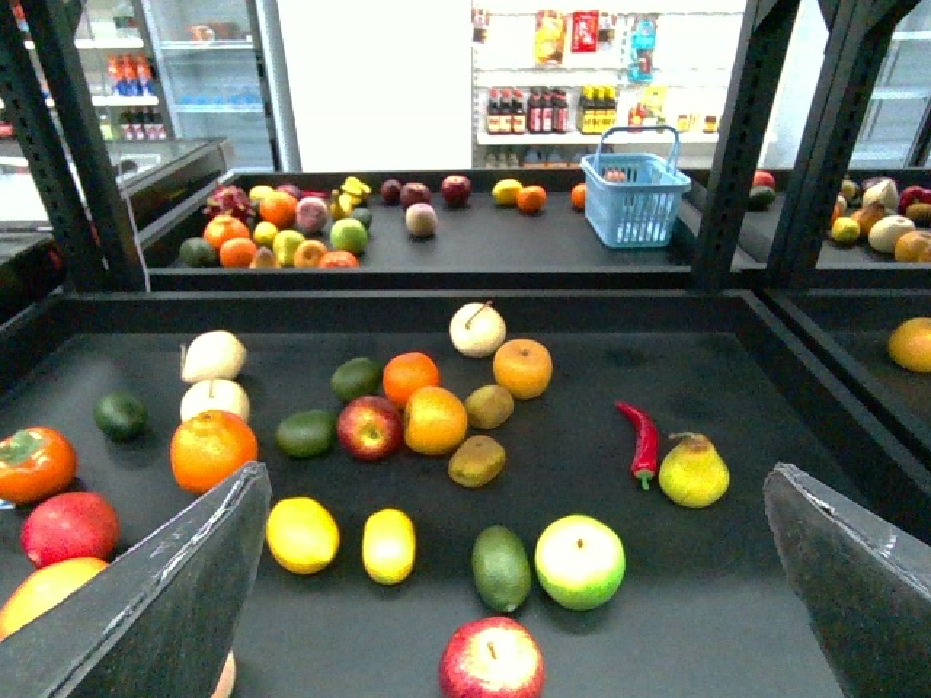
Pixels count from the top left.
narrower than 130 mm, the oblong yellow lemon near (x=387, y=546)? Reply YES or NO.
YES
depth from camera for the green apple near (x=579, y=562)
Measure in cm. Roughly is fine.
53 cm
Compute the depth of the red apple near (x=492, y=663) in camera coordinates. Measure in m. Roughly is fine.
0.44 m
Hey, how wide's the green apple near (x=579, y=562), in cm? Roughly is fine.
9 cm
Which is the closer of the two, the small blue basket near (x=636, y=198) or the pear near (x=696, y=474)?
the pear
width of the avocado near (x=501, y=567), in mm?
54 mm
